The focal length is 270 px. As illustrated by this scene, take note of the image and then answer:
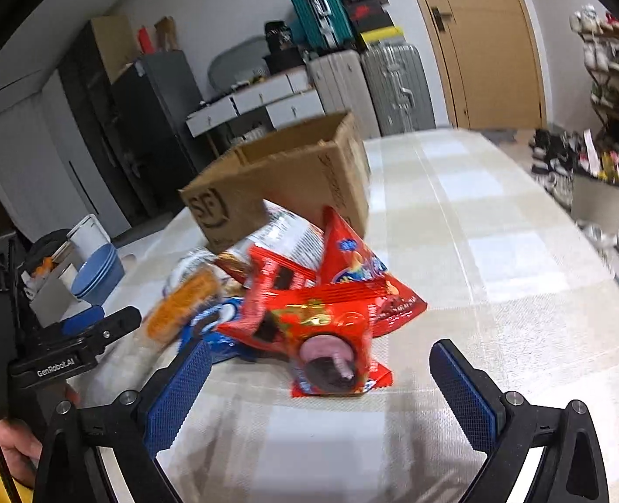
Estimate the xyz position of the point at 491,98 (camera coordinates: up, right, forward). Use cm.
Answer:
(131.2, 149.4, 157.8)

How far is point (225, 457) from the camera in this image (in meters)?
0.132

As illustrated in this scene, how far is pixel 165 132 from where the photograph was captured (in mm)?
1783

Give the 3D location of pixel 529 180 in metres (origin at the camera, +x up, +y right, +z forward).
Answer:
(0.102, 0.294, 0.262)

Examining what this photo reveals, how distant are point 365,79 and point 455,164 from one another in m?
1.400

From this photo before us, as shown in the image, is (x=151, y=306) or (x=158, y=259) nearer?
(x=151, y=306)

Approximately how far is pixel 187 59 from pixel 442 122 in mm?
2327

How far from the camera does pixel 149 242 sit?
83.9 cm

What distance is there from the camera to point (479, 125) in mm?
1763

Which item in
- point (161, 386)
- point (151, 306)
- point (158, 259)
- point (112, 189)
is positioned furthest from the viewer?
point (112, 189)

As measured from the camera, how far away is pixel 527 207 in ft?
0.733

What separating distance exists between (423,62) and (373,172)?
195.2 centimetres

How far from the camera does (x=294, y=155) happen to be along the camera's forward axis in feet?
0.782

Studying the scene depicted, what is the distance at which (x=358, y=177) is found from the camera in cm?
28.1

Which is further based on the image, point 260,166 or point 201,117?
point 201,117

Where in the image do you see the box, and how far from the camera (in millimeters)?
(281, 187), 263 millimeters

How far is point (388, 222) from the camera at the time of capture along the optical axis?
287 millimetres

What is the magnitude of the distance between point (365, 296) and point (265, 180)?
17.3cm
